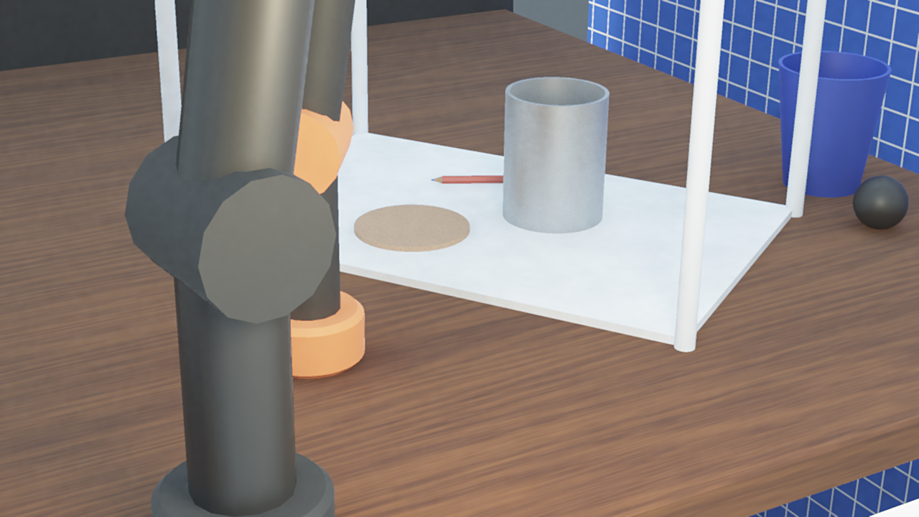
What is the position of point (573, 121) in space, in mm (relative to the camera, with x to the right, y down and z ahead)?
(85, -103, 1096)

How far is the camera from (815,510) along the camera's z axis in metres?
1.72

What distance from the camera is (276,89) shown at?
63.9 centimetres

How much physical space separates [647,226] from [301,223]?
537mm

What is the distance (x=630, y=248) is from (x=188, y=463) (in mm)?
480

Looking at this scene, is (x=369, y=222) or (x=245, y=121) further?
(x=369, y=222)

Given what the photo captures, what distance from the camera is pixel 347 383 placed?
0.91 m

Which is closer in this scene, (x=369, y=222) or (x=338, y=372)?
(x=338, y=372)

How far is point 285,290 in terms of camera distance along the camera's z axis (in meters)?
0.66

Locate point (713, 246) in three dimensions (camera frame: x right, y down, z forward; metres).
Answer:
(0.193, -0.009, 1.110)

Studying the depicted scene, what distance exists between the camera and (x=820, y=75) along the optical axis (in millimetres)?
1263

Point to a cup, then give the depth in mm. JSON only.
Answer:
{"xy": [834, 118], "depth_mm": 1194}

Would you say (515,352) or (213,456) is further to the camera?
(515,352)

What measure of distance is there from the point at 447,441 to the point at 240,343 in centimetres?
20.9

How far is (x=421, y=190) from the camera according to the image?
1.22 meters

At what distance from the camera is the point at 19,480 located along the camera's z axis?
2.633 feet

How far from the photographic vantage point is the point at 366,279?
3.478 feet

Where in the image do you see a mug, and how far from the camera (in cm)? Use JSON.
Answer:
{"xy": [554, 154], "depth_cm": 110.5}

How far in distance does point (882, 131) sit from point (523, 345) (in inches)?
27.56
